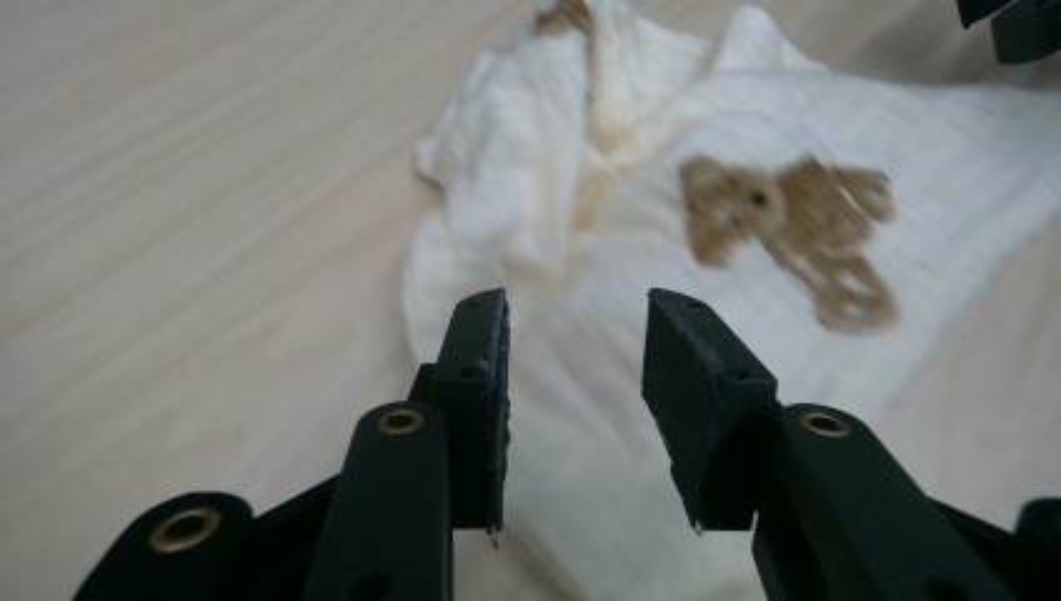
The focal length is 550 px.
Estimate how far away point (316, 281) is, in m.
0.184
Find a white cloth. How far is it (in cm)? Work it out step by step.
Position in the image: (591, 244)
Edges: (469, 75), (888, 401)
Size in pixels = √((888 − 469)² + (401 − 75)²) = 531 px
Real size ≈ 20.1 cm
Depth = focal length × real size ÷ size in pixels = 550 × 20.1 ÷ 531 = 20.8 cm
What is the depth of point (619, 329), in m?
0.175
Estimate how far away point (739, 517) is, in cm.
7.9
